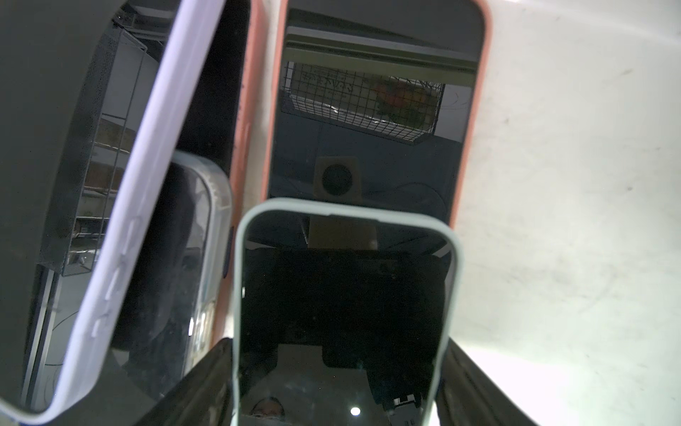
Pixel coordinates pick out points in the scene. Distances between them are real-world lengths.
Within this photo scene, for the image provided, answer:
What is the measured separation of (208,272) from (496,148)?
0.122 metres

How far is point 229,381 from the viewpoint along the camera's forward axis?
0.246 feet

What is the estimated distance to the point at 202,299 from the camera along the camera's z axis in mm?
92

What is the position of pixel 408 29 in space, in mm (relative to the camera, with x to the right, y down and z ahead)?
(27, -62, 87)

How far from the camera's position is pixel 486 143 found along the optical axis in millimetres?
95

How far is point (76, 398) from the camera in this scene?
81 mm

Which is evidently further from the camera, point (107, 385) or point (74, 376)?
point (107, 385)

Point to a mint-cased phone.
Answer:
[342, 295]

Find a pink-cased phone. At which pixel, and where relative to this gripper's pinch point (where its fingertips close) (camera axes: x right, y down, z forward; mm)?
(371, 110), offset (14, -87, -5)

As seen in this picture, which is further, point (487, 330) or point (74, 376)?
point (487, 330)

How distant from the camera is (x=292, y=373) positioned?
7.3 cm

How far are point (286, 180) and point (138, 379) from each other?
98 millimetres

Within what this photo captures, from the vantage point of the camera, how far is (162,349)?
95mm

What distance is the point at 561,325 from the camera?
10.2cm

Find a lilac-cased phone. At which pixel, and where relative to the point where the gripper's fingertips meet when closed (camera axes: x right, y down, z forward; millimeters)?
(147, 176), offset (-61, -61, -18)

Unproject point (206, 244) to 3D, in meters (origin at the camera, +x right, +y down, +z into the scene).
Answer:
(-0.048, 0.011, 0.089)

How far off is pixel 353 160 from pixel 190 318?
0.086m

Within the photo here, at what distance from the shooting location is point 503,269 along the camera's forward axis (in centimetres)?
10.1

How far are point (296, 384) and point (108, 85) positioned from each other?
0.127m
